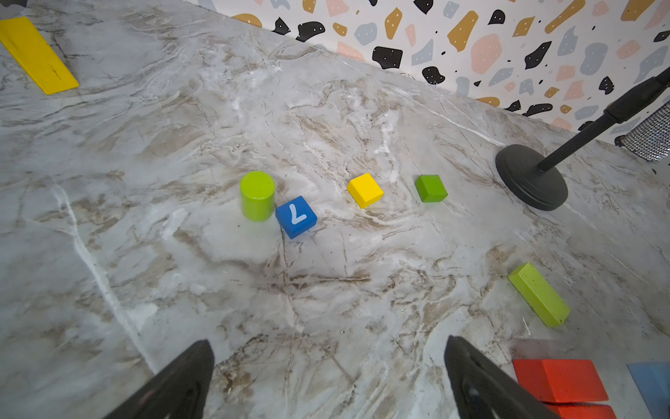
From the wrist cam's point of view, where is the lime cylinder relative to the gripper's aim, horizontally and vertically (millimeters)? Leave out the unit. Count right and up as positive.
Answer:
(-61, +14)
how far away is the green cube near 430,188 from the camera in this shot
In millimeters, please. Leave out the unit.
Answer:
293
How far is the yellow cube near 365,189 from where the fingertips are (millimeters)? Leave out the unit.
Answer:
195
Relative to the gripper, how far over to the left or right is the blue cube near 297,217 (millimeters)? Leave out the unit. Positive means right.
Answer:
-31
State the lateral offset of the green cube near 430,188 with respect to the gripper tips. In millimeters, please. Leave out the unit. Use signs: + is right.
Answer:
+126
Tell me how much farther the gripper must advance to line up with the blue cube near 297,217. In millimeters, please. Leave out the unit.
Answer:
144
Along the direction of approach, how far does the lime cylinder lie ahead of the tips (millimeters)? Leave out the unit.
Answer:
129
